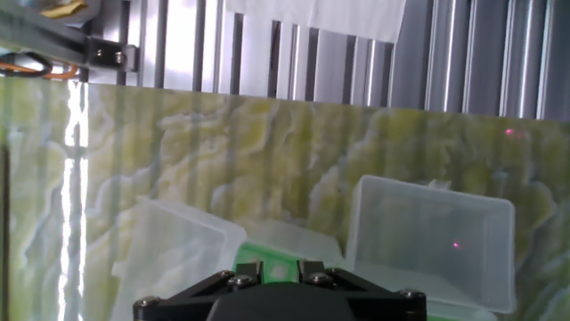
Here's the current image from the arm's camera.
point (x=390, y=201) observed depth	42.4 cm.
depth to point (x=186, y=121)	42.4 cm.
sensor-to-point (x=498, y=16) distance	42.0 cm.
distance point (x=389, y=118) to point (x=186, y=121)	21.4 cm.
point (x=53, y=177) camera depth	42.8 cm.
